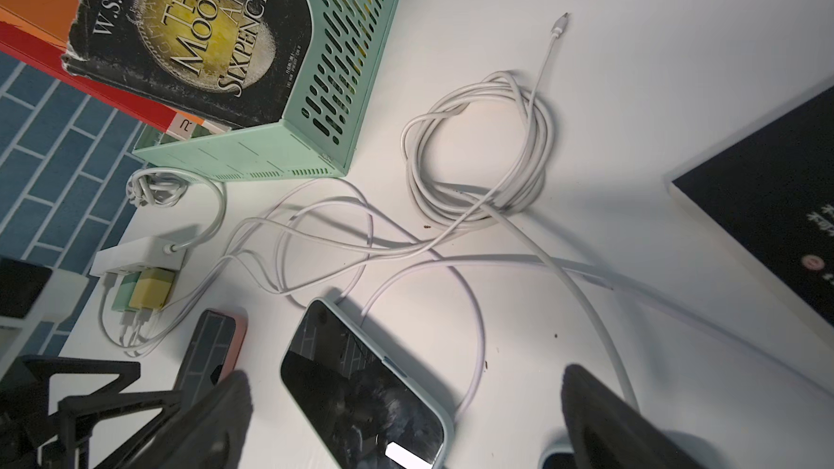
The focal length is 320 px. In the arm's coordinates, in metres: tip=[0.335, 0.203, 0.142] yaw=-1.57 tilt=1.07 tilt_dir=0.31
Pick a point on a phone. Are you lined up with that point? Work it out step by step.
Phone: pixel (381, 425)
Going straight down, the gripper lands at: (504, 389)
Error right in the image ≈ -0.079 m
Error up in the image ≈ -0.019 m
Image right, in the arm's axes = (cos(yaw), sin(yaw)) = (cos(-1.57), sin(-1.57)) = (0.001, -1.000)
Image up, in the arm's axes = (-sin(yaw), cos(yaw)) = (1.000, 0.001)
Move = error right × image right + error up × image up = -0.079 × (0.001, -1.000) + (-0.019) × (1.000, 0.001) = (-0.019, 0.079) m
Goal = tip + move = (0.335, 0.203) + (-0.019, 0.079) = (0.316, 0.282) m
Length of the move = √((-0.019)² + 0.079²) = 0.081 m
Lined up (within 0.02 m)? 0.081 ≥ 0.02, so no
